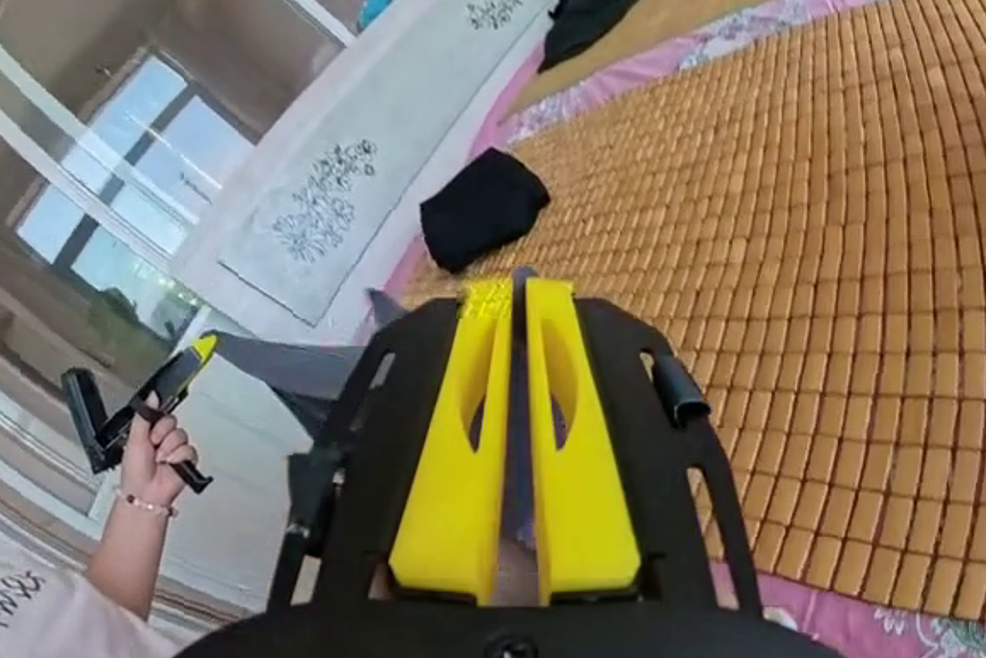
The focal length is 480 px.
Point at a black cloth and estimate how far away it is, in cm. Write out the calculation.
Pixel: (491, 198)
Endpoints: (431, 255), (530, 170)
Span in the image = sqrt((530 - 431)^2 + (255 - 170)^2) = 130 px
Physical span: about 26.8 cm
Distance = focal length * physical span / span in the image = 480 * 26.8 / 130 = 99.0 cm
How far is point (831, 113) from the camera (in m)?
0.49
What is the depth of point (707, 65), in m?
0.79
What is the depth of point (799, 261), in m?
0.43
